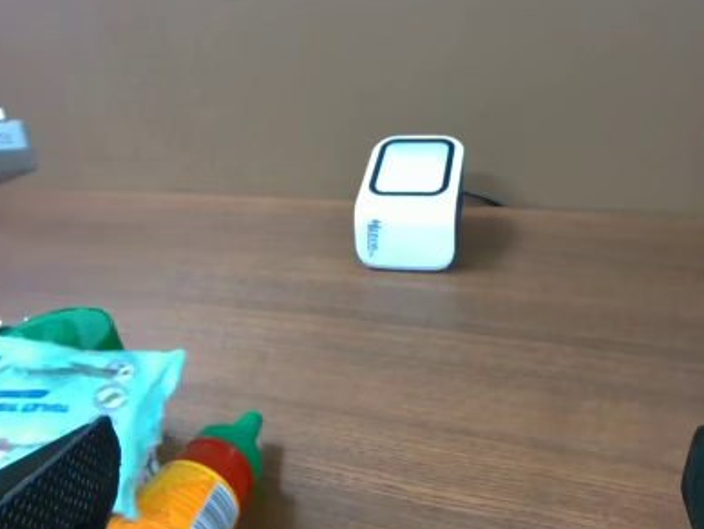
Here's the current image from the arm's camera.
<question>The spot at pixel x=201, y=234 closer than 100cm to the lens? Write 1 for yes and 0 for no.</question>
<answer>1</answer>
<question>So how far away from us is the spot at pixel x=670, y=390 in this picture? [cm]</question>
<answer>35.3cm.</answer>
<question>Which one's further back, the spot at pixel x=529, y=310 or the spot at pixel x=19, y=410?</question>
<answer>The spot at pixel x=529, y=310.</answer>
